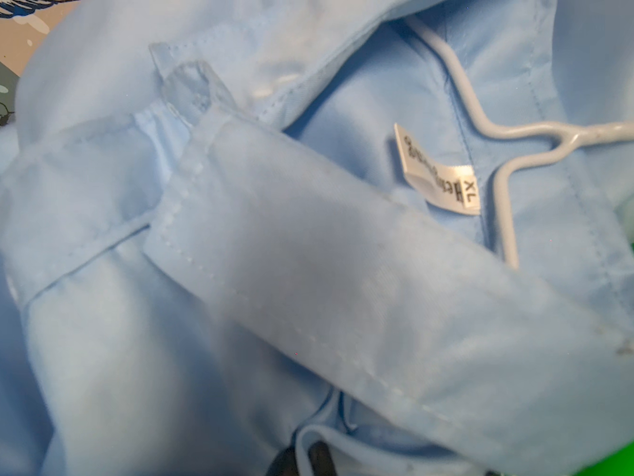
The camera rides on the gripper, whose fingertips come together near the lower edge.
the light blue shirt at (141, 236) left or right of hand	left
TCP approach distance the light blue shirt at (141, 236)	2.0 centimetres
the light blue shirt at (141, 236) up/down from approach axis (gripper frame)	up by 5.9 centimetres
